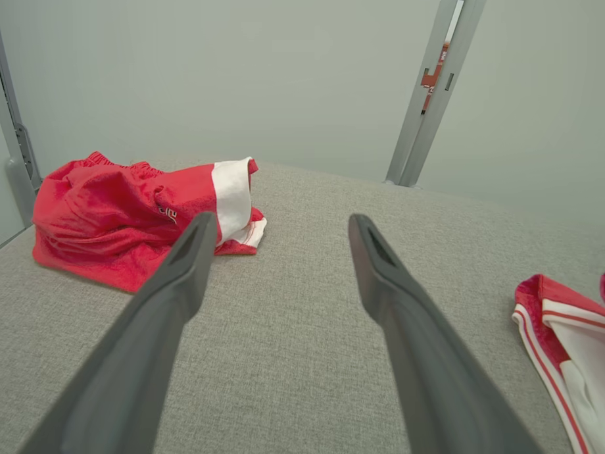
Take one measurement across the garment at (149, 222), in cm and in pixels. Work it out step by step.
Real size ≈ 18.8 cm
Opposite edges: (33, 218), (264, 227)
Size in the image = √((264 − 33)² + (227 − 218)²) = 231 px
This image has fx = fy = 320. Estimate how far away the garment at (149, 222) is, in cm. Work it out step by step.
Depth = focal length × real size ÷ size in the image = 320 × 18.8 ÷ 231 = 26.0 cm
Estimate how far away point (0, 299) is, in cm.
23.4
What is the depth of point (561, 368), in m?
0.217
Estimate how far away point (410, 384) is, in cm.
6.2
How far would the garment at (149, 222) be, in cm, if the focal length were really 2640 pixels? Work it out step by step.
Depth = focal length × real size ÷ size in the image = 2640 × 18.8 ÷ 231 = 214.9 cm
